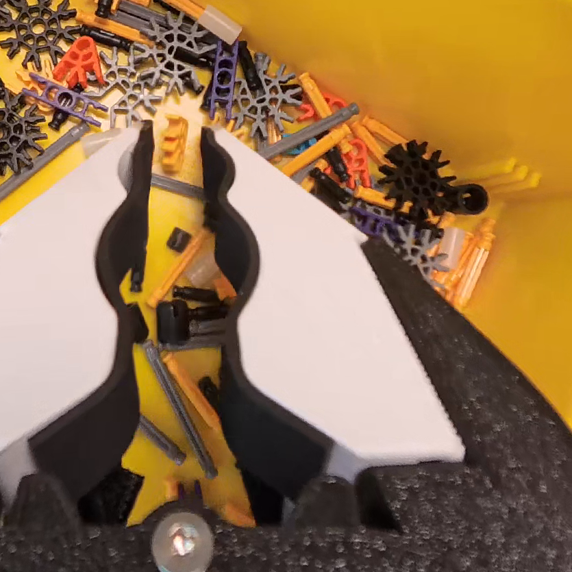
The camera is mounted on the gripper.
From the camera's point of view, which is nearer: pixel (455,144) or pixel (516,422)?
Pixel (516,422)

depth from camera for pixel (9,378)
(in centimeters)
6.9cm

Between pixel (291,327) and pixel (448,226), which is nearer the lens?
Pixel (291,327)

